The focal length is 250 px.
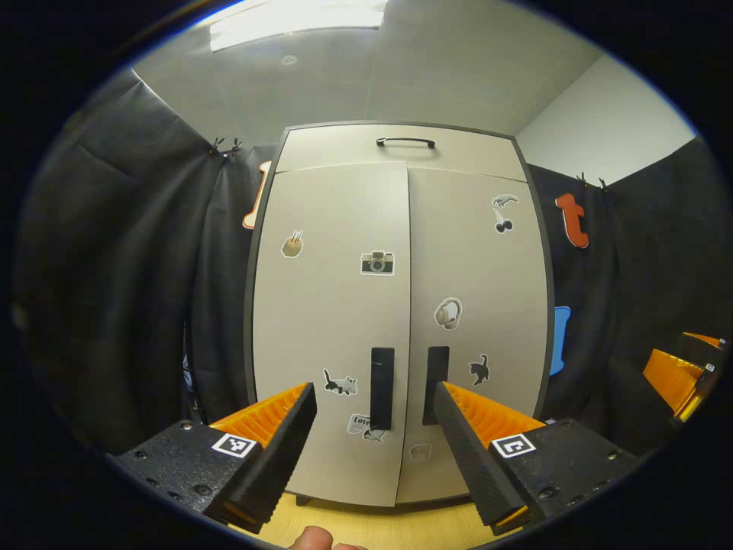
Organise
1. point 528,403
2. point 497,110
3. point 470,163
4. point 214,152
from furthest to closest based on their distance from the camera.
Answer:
point 497,110 > point 214,152 > point 470,163 > point 528,403

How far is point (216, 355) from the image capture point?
26.19 inches

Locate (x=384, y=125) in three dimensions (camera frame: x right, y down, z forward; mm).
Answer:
(34, -357, 424)

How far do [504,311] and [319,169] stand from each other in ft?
1.263

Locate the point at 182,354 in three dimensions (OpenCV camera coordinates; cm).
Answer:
(-61.9, 29.4, 60.6)

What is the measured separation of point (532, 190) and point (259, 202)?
0.494 meters

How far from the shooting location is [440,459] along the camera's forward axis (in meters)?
0.264

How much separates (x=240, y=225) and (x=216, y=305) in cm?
31.8

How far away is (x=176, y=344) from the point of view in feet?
1.870

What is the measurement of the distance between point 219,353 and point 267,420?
30.04 inches

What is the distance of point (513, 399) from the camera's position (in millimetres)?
283

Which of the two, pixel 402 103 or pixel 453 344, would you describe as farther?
pixel 402 103

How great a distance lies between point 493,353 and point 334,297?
24.6 centimetres

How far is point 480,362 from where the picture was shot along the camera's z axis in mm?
301

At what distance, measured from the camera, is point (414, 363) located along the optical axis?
1.001ft

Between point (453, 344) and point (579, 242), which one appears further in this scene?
point (579, 242)

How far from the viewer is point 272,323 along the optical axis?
0.321 meters

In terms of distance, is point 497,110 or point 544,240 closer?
point 544,240

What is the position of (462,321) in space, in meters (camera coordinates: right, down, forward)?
(0.133, 0.074, 0.314)

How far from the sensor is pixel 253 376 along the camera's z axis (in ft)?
1.007

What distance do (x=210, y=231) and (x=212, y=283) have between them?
210 mm

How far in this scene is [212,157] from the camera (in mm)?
717

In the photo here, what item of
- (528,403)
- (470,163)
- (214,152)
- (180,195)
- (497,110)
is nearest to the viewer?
(528,403)
